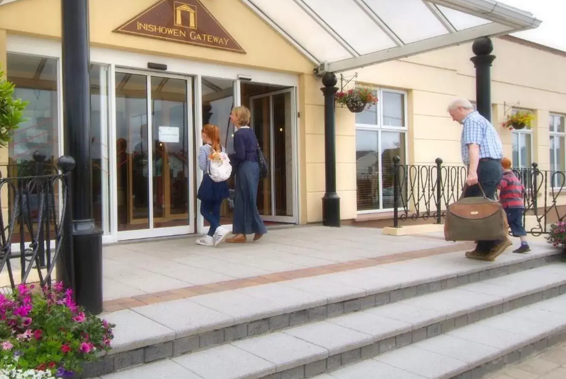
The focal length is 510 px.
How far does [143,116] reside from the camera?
6.35 meters

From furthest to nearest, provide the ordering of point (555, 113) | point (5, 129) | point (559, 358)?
point (555, 113)
point (559, 358)
point (5, 129)

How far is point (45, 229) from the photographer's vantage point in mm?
3001

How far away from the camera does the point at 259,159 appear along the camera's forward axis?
6.22 meters

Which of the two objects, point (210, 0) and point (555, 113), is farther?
point (555, 113)

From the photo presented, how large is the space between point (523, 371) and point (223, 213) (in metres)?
5.02

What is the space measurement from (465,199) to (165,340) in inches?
134

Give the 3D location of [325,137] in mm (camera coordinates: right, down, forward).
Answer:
(657, -811, 7911)

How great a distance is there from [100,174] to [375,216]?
496 centimetres

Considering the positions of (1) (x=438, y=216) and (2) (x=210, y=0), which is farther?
(1) (x=438, y=216)

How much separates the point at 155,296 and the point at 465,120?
11.5 feet

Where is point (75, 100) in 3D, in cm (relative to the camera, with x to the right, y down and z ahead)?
(-130, -56, 305)

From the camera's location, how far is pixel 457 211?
16.8 feet

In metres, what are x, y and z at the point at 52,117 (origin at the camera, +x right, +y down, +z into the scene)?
(-2.65, -0.83, 5.62)

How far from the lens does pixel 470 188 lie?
5.39 meters

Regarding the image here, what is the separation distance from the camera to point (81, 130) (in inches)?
122

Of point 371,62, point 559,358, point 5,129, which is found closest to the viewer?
point 5,129

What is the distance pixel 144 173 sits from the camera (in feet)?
20.9

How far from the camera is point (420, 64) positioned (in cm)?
973

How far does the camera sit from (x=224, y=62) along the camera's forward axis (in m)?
6.92

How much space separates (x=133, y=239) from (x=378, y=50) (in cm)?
430

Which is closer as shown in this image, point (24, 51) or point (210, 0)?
point (24, 51)

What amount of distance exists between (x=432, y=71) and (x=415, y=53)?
3227mm
